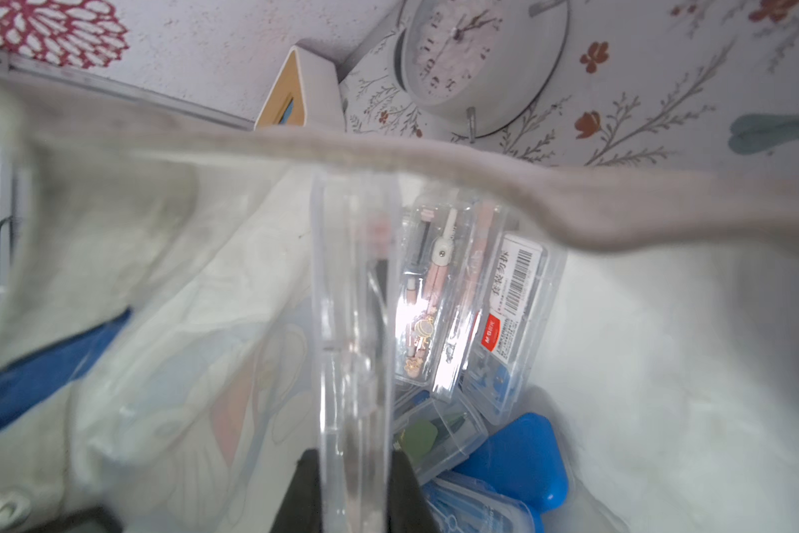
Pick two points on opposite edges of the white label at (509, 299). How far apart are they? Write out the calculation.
Physical size ≈ 2.1 cm
Endpoints: (490, 294), (527, 304)
Size in the image = √((527 - 490)² + (304 - 294)²) = 38 px
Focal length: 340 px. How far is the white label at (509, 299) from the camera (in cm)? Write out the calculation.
Distance = focal length · physical size / size in the image = 340 · 2.1 / 38 = 18.8 cm
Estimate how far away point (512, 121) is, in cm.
26.4
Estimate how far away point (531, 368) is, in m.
0.202
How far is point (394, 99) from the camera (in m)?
0.387
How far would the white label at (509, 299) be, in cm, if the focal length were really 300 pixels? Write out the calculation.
Distance = focal length · physical size / size in the image = 300 · 2.1 / 38 = 16.6 cm
